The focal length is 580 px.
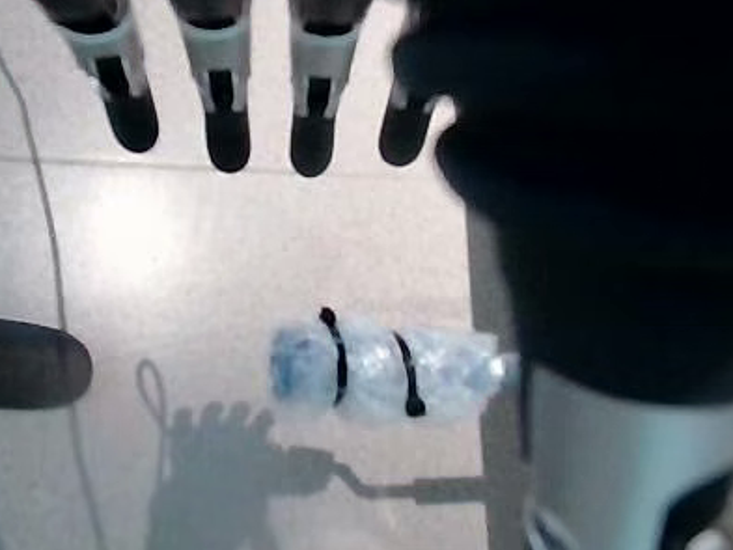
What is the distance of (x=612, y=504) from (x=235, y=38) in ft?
0.429

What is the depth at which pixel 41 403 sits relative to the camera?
0.418 meters

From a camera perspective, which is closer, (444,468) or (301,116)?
(301,116)

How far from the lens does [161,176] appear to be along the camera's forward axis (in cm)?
50.5

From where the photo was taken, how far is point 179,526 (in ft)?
1.443

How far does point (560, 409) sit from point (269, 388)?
1.369 ft

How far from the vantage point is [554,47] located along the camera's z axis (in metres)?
0.074

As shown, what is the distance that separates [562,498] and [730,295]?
50mm

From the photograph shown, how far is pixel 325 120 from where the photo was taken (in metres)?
0.180

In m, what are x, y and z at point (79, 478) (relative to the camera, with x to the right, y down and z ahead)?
(-0.227, 0.160, 0.423)

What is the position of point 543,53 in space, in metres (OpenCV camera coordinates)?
(0.019, -0.024, 0.073)

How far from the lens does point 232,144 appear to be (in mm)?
187

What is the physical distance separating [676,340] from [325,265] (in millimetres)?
446

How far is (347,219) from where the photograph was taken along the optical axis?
0.549m

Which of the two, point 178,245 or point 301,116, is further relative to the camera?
point 178,245

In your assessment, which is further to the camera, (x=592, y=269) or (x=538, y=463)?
(x=538, y=463)

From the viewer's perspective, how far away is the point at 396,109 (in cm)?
17.6

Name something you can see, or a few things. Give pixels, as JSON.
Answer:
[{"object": "wrapped grip", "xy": [387, 371]}]
